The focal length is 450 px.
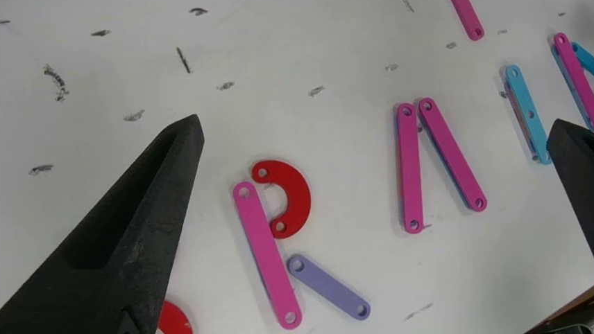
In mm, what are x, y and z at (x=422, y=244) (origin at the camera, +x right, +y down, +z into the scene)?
(125, 77, 435)

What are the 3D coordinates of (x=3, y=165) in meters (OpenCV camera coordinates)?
(-0.223, -0.001, 0.364)

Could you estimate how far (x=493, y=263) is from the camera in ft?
1.476

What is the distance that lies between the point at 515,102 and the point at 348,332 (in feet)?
1.015

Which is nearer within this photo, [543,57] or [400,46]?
[400,46]

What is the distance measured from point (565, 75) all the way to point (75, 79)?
1.737ft

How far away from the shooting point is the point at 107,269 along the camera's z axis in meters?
0.079

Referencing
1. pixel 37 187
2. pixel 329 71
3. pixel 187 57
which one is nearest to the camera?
pixel 37 187

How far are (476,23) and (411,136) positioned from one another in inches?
6.70

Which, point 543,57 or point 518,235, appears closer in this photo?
point 518,235

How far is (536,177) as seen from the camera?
18.92 inches

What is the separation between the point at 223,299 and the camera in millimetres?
384

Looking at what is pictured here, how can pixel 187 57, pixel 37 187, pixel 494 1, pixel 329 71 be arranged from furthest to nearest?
1. pixel 494 1
2. pixel 329 71
3. pixel 187 57
4. pixel 37 187

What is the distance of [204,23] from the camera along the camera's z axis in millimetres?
420

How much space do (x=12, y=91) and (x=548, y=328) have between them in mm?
631

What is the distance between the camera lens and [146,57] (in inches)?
15.84

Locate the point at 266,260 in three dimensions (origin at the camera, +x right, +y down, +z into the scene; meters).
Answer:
(-0.024, 0.079, 0.386)

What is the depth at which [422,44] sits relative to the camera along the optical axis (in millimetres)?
474

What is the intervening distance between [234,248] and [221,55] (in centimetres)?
17.5

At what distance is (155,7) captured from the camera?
0.412 metres

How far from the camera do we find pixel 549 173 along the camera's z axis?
1.595 feet

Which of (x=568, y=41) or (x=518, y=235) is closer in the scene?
(x=518, y=235)

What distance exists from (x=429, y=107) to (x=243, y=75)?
19.2 cm
